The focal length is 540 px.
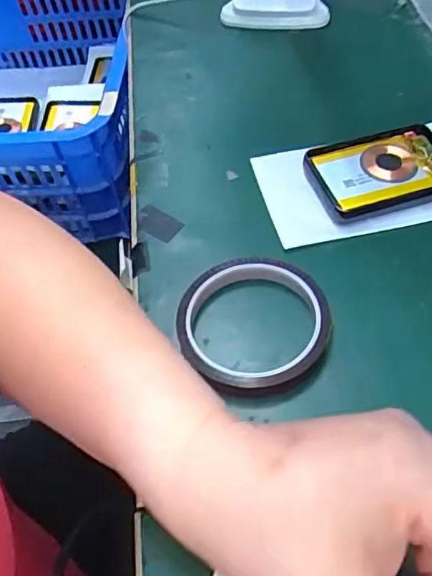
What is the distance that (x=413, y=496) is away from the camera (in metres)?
0.161

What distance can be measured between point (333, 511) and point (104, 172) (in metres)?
0.493

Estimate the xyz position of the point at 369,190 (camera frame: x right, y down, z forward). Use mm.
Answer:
(113, -72, 391)

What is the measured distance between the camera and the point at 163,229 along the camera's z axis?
1.310ft

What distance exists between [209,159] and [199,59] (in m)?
0.155

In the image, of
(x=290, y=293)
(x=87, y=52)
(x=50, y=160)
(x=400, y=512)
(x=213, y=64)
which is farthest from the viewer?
(x=87, y=52)

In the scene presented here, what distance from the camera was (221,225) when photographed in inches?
15.44

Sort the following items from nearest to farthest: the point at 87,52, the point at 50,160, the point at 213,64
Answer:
the point at 213,64 → the point at 50,160 → the point at 87,52

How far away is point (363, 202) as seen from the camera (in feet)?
1.256

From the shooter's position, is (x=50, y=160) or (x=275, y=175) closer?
(x=275, y=175)

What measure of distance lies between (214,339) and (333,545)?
188 mm

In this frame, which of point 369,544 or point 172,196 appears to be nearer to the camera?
point 369,544

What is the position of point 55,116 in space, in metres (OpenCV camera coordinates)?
(-0.199, -0.214, 0.671)

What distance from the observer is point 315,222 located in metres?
0.385

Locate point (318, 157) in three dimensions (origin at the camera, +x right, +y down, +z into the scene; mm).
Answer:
(79, -100, 408)

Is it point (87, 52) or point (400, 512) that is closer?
point (400, 512)

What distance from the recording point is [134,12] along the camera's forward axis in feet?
1.880

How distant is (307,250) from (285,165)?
0.087 m

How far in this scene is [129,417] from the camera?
22.3 cm

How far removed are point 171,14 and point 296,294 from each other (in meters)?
0.372

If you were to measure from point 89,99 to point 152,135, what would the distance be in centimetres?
26.3

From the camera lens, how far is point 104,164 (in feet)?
1.921

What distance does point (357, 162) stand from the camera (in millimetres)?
405
